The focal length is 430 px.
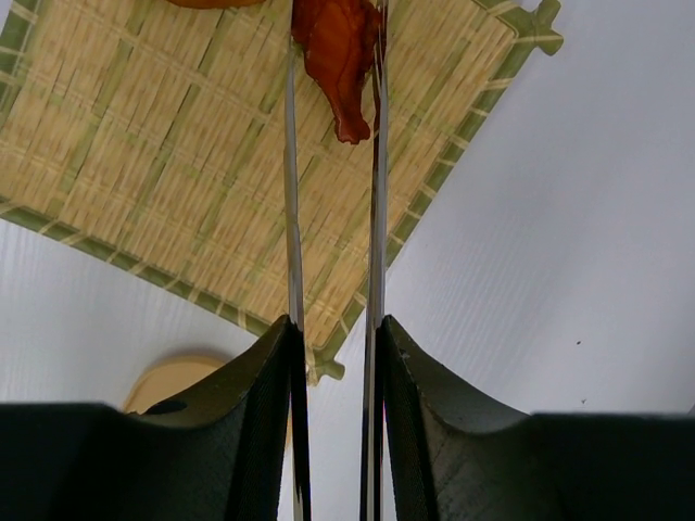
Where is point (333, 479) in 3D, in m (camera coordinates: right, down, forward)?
(-0.009, 0.151, 0.297)

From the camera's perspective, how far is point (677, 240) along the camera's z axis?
0.852ft

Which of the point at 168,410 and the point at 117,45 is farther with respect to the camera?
the point at 117,45

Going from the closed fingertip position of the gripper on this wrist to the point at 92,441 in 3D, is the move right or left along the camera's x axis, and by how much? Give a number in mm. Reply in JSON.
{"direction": "left", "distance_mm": 16}

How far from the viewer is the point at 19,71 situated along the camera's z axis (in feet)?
0.627

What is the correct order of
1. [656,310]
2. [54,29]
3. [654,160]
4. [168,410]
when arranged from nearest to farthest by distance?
[168,410] → [54,29] → [654,160] → [656,310]

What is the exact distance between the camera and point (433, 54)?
0.207 meters

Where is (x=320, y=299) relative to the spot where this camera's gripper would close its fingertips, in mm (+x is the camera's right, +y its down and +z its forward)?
(-11, -1, 90)

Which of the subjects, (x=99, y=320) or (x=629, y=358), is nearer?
(x=99, y=320)

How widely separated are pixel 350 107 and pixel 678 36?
181mm

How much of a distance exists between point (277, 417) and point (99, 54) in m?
0.193

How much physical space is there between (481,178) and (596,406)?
19.2cm

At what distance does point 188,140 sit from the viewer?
0.213 meters

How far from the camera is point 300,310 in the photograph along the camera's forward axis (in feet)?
0.782

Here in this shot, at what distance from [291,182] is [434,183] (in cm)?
7.6

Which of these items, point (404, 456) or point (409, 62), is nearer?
point (404, 456)

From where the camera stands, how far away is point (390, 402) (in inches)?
4.06

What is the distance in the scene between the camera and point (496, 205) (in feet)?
0.789

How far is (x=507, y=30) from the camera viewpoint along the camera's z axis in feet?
0.650

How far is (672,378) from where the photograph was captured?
29.8 centimetres

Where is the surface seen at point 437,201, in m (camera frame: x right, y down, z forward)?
(0.050, -0.035, 0.237)

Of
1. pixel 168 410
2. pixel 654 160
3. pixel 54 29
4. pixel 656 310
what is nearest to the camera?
pixel 168 410

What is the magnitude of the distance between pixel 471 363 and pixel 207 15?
24.5cm

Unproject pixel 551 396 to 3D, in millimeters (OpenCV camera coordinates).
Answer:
(141, 92, 292)

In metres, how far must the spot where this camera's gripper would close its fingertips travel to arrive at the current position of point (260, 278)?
0.098

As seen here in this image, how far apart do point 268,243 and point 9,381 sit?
0.179 meters

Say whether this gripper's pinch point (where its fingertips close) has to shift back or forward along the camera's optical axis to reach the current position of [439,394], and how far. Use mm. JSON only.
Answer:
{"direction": "back", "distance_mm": 69}
